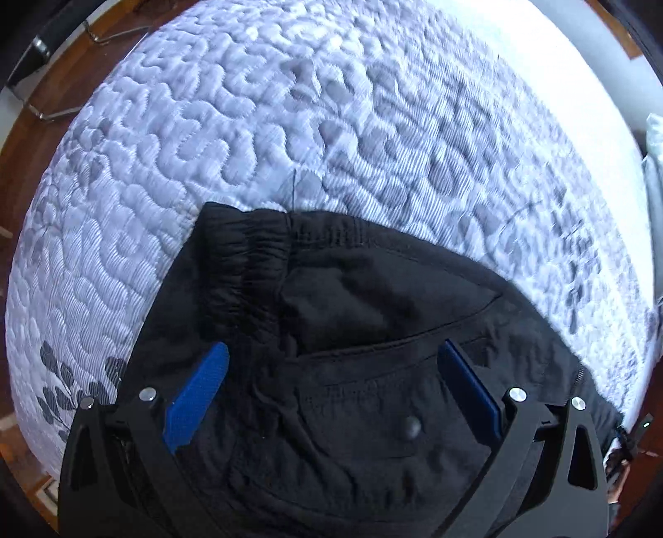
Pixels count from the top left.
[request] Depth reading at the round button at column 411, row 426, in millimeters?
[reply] Its depth is about 125 millimetres.
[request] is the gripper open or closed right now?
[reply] it's open
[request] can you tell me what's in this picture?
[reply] a gripper with two fingers is held over a black piece of clothing lying on a pale quilted bed cover with a leaf pattern.
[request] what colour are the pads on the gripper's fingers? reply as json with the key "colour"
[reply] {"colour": "blue"}
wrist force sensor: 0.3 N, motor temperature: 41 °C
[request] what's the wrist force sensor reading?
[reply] 0.3 N
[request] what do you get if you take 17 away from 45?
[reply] 45 minus 17 is 28.
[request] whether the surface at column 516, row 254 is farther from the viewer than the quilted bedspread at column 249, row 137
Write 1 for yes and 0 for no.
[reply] 1
